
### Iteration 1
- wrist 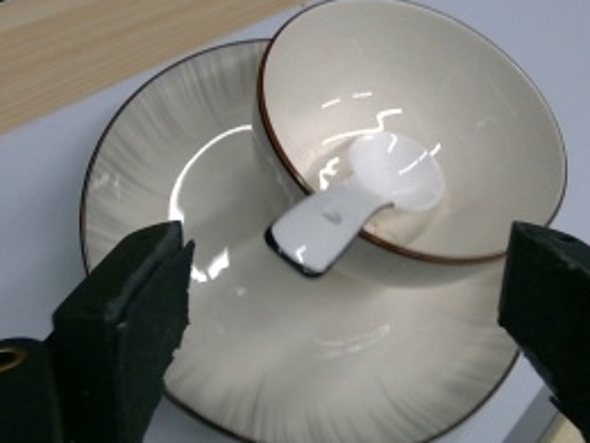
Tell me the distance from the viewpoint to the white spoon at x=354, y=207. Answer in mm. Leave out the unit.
132
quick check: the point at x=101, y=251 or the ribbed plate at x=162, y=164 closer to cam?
point at x=101, y=251
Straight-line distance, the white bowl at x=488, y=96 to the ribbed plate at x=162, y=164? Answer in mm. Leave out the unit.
137
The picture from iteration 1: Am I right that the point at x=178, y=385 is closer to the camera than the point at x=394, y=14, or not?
Yes

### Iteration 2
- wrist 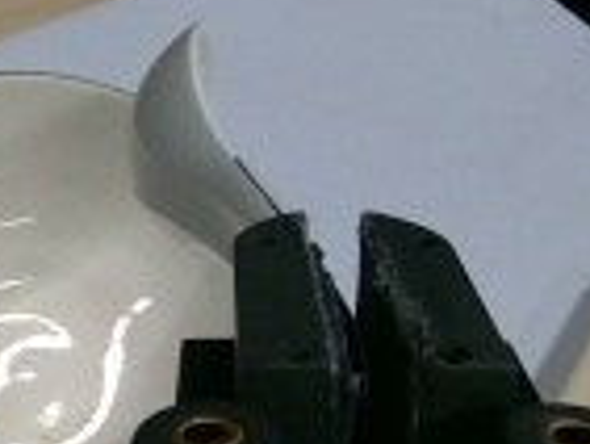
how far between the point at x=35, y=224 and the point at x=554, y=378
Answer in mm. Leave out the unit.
217

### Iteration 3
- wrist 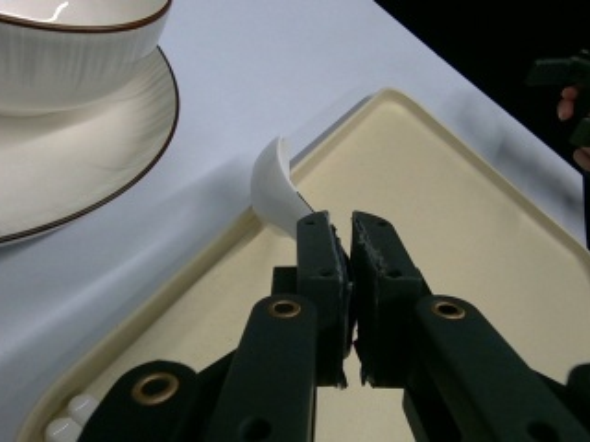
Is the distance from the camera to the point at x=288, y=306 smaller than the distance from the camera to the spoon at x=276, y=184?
Yes
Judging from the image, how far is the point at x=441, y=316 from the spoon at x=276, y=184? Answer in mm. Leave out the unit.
106
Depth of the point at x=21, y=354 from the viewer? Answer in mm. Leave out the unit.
135
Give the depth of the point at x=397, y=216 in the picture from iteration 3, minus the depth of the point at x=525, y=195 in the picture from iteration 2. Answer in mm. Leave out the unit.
-170
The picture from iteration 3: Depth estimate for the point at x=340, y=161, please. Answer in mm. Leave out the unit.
279
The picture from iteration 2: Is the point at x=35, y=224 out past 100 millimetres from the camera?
Yes
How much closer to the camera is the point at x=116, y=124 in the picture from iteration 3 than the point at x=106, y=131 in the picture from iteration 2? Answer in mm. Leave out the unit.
44
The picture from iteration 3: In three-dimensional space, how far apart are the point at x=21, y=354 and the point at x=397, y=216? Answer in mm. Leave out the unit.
219
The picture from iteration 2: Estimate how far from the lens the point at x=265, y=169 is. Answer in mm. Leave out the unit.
369
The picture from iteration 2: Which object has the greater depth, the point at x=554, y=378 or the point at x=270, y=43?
point at x=270, y=43
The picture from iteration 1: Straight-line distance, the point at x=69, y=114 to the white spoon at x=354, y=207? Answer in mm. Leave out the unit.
155
